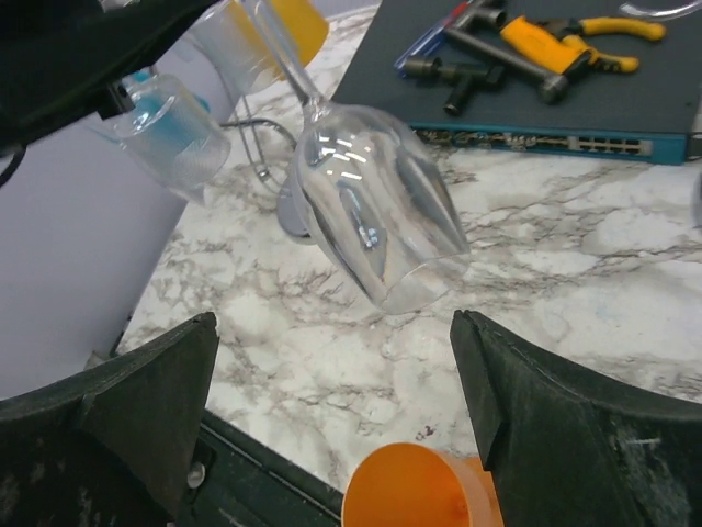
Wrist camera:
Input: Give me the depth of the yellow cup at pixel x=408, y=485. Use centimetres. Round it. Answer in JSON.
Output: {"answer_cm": 29}
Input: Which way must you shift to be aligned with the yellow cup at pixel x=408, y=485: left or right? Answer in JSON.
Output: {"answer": "right"}
